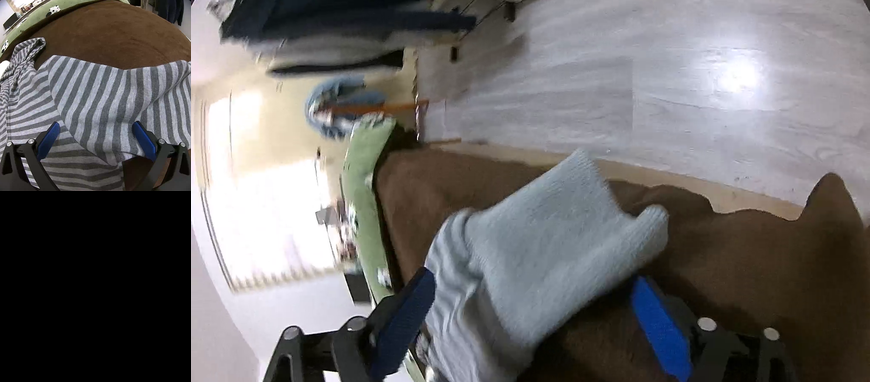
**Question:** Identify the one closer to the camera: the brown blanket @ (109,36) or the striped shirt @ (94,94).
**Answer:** striped shirt

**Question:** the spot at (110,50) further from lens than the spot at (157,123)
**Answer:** yes

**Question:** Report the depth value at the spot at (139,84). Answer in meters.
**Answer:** 0.098

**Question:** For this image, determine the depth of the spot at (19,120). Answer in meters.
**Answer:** 0.135

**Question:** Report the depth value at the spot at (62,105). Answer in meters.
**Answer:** 0.119

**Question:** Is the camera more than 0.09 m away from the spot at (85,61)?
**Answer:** yes

